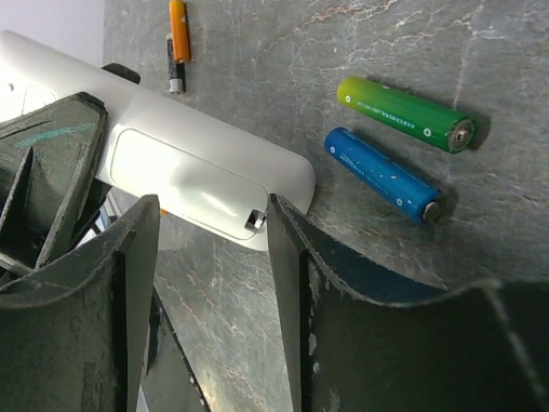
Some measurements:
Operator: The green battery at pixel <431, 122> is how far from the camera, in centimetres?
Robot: 10.5 centimetres.
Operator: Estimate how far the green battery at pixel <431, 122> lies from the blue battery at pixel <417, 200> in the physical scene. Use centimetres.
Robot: 2.1 centimetres.
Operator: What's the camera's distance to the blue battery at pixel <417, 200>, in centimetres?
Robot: 11.0 centimetres.
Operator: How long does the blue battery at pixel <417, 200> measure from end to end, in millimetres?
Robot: 42 millimetres.
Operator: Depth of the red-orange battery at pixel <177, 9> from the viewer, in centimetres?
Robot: 28.2 centimetres.
